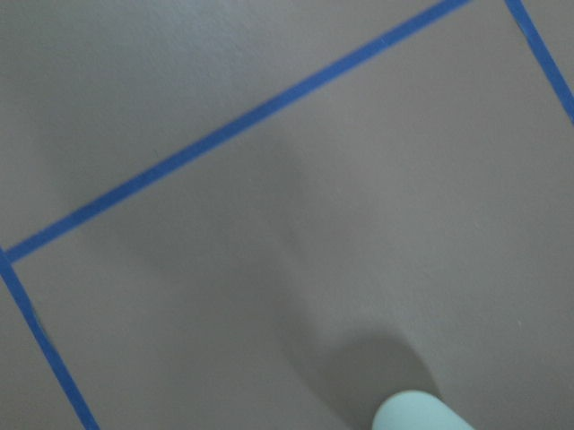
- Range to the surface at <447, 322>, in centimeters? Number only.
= 29.3
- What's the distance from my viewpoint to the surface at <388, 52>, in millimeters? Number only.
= 291
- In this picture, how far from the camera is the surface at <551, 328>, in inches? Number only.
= 11.5
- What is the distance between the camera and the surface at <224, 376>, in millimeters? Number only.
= 295
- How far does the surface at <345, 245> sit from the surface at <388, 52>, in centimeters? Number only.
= 14.0
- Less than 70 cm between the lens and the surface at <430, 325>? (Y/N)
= Y
